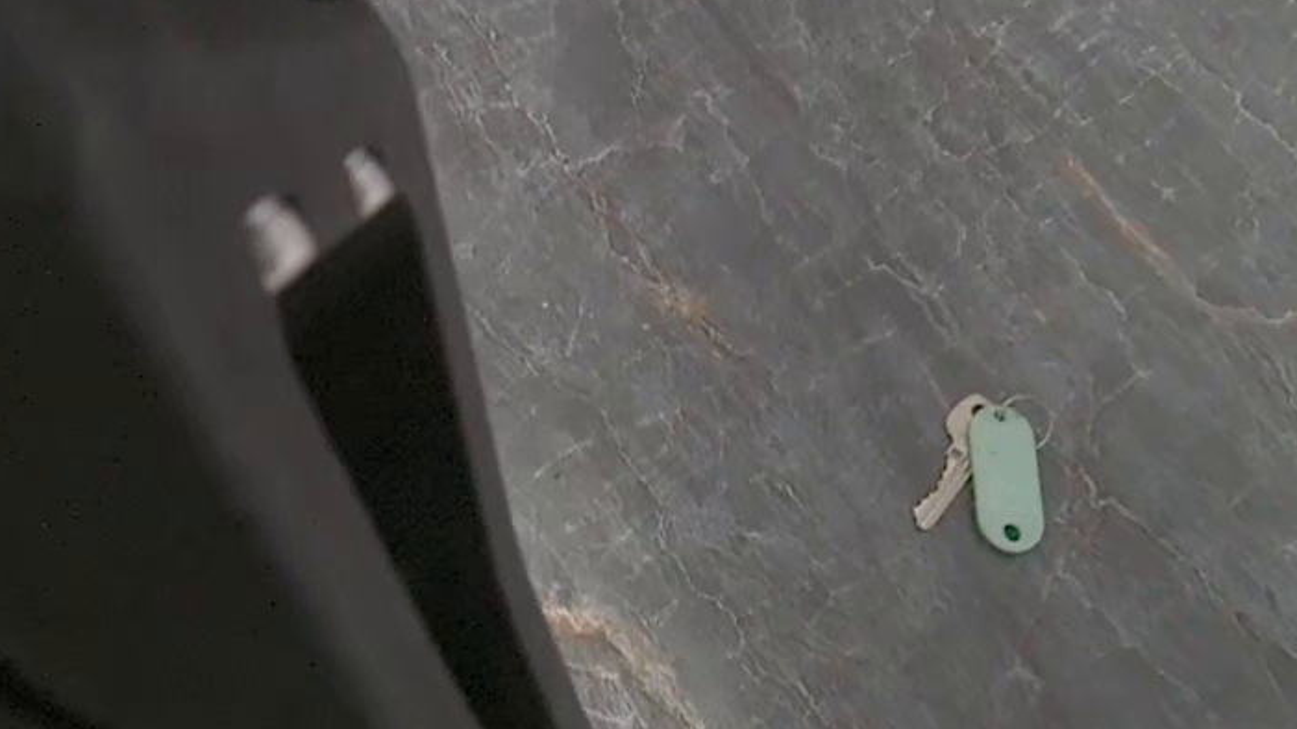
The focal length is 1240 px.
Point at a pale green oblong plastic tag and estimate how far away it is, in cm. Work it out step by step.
Position in the image: (998, 437)
Opposite edges: (997, 405), (1014, 554)
Span in the image = √((1014 − 997)² + (554 − 405)²) = 150 px
Real span ≈ 4.8 cm
Distance from the camera = focal length × real span / span in the image = 1240 × 4.8 / 150 = 39.7 cm
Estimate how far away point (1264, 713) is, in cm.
39.1
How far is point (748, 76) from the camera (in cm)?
46.6
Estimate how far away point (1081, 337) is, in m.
0.438
